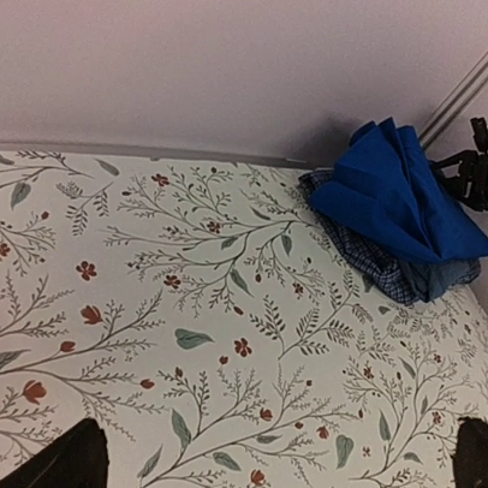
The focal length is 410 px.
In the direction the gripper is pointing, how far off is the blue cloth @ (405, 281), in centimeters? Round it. 36 centimeters
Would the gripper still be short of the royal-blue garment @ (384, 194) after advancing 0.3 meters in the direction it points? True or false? true
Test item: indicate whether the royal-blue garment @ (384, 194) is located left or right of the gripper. right
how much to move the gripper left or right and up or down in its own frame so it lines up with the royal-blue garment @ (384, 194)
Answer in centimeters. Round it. right: 12 centimeters, down: 6 centimeters
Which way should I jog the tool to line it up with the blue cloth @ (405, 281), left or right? right
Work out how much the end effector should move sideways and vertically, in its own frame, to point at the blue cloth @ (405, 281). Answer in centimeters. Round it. right: 15 centimeters, down: 17 centimeters
